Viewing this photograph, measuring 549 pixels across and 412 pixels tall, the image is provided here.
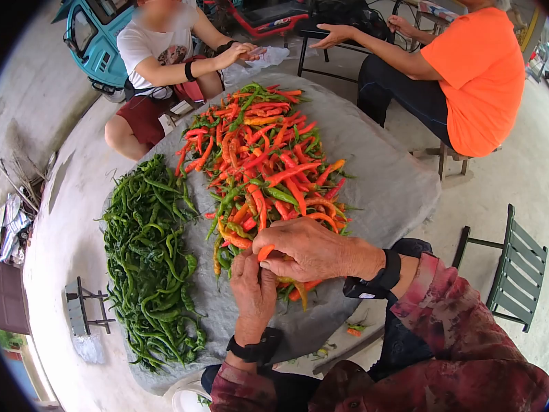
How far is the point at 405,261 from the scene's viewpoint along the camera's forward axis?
240 millimetres

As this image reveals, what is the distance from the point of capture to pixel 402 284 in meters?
0.232

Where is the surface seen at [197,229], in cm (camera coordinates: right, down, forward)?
(-19.3, 5.6, 49.9)

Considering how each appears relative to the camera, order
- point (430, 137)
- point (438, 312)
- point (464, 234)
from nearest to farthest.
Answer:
point (438, 312) → point (464, 234) → point (430, 137)

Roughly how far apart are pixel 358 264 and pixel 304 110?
481 millimetres

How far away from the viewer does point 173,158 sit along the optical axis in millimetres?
664

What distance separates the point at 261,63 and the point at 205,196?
1.314m

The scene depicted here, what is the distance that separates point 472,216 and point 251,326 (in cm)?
110.0

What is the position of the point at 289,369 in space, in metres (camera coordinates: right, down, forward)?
(0.044, 0.659, 0.661)

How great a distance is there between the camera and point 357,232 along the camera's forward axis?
1.269 feet

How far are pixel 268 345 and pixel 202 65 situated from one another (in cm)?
77.8

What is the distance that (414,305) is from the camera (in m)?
0.227

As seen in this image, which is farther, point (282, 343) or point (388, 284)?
point (282, 343)

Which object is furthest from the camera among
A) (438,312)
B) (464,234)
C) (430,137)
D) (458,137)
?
(430,137)

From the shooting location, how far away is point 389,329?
32.5 cm

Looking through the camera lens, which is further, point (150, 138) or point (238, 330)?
point (150, 138)

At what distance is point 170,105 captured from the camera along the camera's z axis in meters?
0.969

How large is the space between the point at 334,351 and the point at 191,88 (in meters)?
1.205

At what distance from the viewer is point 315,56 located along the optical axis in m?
1.311

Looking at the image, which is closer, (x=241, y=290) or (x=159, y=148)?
(x=241, y=290)

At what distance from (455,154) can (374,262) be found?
0.636 m

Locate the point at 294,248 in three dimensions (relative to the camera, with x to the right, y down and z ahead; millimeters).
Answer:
(22, 47, 228)

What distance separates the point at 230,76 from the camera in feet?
4.400
